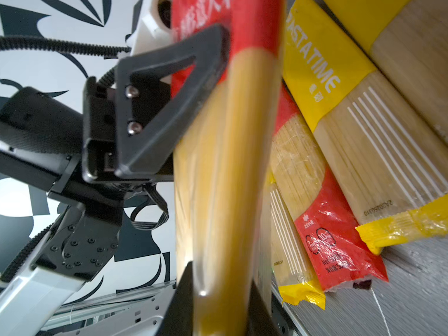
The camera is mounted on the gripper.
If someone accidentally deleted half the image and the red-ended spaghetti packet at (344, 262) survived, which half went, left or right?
Left.
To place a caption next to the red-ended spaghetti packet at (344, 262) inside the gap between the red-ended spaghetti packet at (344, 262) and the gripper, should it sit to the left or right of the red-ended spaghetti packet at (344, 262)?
Left.
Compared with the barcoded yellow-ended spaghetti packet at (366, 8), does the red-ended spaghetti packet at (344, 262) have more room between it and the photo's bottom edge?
No.
